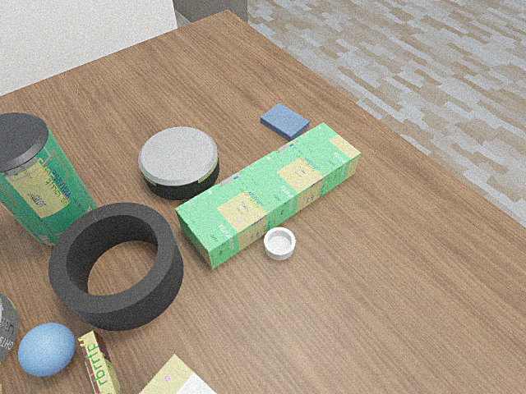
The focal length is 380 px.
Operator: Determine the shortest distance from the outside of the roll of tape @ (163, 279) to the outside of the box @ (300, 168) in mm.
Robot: 15 millimetres.
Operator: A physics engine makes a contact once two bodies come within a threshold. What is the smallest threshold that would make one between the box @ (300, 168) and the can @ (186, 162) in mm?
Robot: 20 millimetres.
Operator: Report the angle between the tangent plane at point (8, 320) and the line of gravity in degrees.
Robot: 0 degrees.
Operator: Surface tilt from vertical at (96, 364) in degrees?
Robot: 90 degrees.
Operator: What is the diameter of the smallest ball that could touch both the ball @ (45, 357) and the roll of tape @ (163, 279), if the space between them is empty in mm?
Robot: 12 millimetres.
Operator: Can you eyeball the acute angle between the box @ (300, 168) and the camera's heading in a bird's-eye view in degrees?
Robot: 52 degrees.
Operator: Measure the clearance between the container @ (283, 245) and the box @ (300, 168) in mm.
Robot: 5 millimetres.
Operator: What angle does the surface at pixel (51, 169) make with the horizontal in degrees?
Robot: 90 degrees.
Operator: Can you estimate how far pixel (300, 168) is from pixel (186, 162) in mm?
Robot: 120 millimetres.
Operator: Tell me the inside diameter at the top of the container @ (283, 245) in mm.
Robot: 24 millimetres.
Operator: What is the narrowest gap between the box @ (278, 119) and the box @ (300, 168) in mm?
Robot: 23 millimetres.
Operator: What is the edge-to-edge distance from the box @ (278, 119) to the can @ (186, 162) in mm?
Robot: 78 millimetres.
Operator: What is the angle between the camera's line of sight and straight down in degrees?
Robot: 36 degrees.
